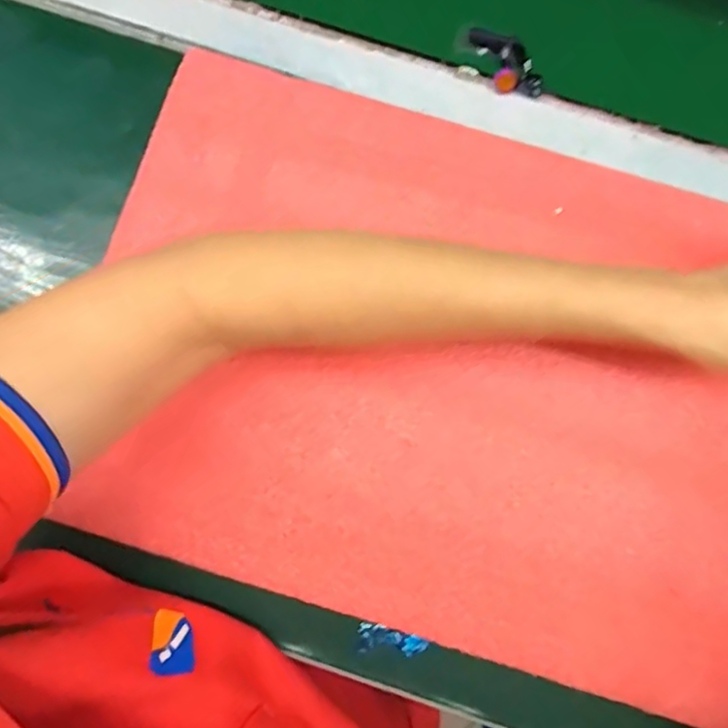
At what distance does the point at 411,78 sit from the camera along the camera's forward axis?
1.129 ft

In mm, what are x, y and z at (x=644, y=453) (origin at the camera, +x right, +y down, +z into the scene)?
(145, 46, 300)

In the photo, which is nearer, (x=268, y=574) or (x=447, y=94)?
(x=268, y=574)

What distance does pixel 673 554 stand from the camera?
0.292 m

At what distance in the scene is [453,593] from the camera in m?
0.293

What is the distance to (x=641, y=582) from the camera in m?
0.291

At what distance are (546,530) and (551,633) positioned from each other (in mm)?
50

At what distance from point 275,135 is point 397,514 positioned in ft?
0.721

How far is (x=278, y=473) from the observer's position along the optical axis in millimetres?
305

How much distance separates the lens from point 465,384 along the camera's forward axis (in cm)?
30.8

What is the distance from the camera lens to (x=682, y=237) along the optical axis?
12.44 inches

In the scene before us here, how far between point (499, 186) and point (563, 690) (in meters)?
0.262

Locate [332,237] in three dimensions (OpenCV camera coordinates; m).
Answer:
(-0.013, -0.055, 0.255)

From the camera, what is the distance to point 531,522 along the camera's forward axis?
29.5 cm

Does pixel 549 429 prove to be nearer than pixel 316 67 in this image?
Yes

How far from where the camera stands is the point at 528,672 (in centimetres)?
28.6

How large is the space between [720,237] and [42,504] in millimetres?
346

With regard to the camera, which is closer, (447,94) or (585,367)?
(585,367)

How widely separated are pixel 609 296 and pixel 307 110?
8.03 inches

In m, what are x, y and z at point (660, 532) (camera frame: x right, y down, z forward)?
(0.151, 0.086, 0.294)
